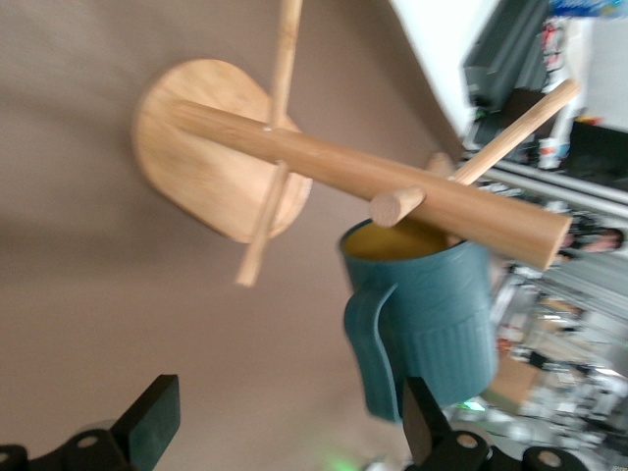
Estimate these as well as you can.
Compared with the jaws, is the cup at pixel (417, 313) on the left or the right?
The cup at pixel (417, 313)? right.
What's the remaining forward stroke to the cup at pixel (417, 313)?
Roughly 0.022 m.
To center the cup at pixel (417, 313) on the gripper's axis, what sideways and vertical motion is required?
Go 0.059 m to the right and 0.025 m up.
